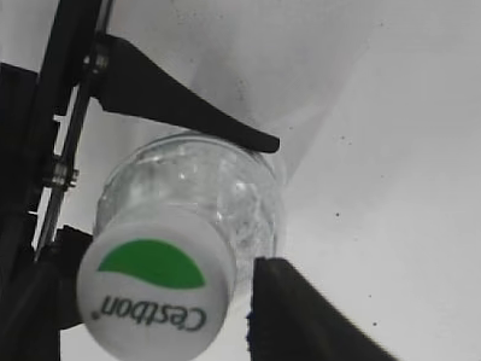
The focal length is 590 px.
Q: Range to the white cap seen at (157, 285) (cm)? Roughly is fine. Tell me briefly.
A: Around 13 cm.
